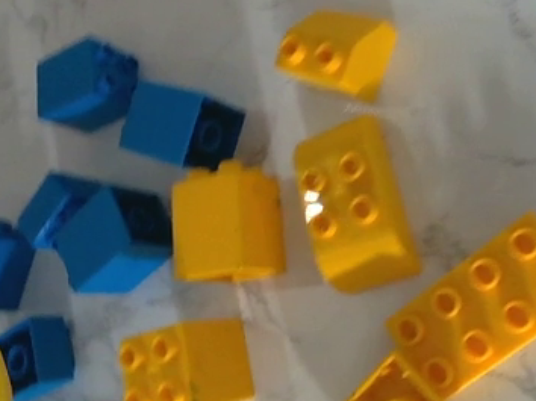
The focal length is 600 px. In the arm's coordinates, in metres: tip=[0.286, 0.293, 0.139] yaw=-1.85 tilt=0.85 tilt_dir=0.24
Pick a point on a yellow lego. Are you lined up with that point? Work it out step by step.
Yellow lego: pixel (364, 247)
Where the gripper would land if lowered straight down: (480, 352)
Error right in the picture ≈ -0.035 m
Error up in the picture ≈ 0.034 m
Picture right, in the arm's axes = (cos(yaw), sin(yaw)) = (cos(-1.85), sin(-1.85)) = (-0.276, -0.961)
Picture up, in the arm's axes = (-sin(yaw), cos(yaw)) = (0.961, -0.276)
Move = error right · picture right + error up · picture up = -0.035 · (-0.276, -0.961) + 0.034 · (0.961, -0.276) = (0.042, 0.024) m
Goal = tip + move = (0.286, 0.293) + (0.042, 0.024) = (0.328, 0.317) m
Length of the move = √(0.042² + 0.024²) = 0.048 m
Lined up (within 0.02 m)? 0.048 ≥ 0.02, so no
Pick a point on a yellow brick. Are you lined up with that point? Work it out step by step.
Yellow brick: pixel (521, 282)
Where the gripper would land if lowered straight down: (480, 352)
Error right in the picture ≈ 0.015 m
Error up in the picture ≈ 0.021 m
Picture right, in the arm's axes = (cos(yaw), sin(yaw)) = (cos(-1.85), sin(-1.85)) = (-0.276, -0.961)
Picture up, in the arm's axes = (-sin(yaw), cos(yaw)) = (0.961, -0.276)
Move = error right · picture right + error up · picture up = 0.015 · (-0.276, -0.961) + 0.021 · (0.961, -0.276) = (0.016, -0.020) m
Goal = tip + move = (0.286, 0.293) + (0.016, -0.020) = (0.302, 0.273) m
Length of the move = √(0.016² + (-0.020)²) = 0.026 m
Lined up (within 0.02 m)? 0.026 ≥ 0.02, so no
